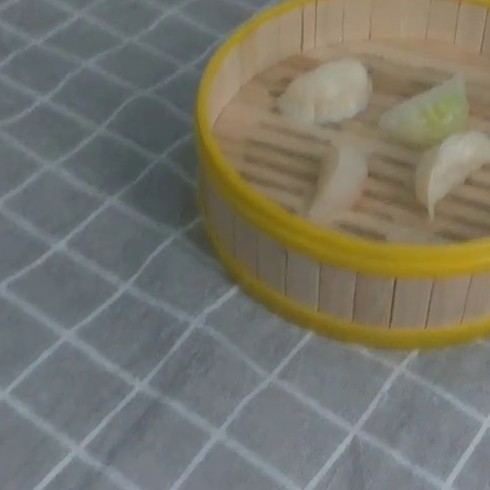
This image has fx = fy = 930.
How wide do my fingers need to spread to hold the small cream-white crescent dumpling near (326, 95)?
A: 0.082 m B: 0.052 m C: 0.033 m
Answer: C
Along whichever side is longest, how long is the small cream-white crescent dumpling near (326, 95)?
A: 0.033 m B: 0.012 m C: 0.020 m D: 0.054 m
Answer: D
